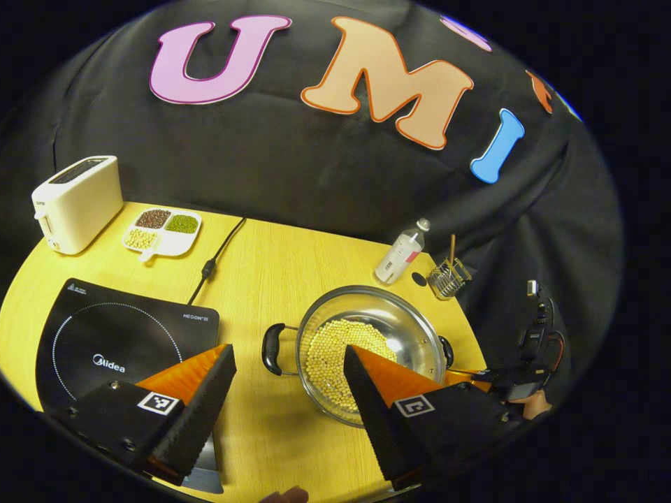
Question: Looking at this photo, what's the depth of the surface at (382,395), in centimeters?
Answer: 8.6 cm

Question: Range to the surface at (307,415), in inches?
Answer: 8.8 in

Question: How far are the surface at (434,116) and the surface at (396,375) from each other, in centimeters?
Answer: 50.5 cm

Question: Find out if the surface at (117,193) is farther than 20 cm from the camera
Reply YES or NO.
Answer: YES

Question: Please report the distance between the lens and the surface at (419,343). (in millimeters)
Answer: 339 mm

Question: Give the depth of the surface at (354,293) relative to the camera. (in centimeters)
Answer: 34.3 cm

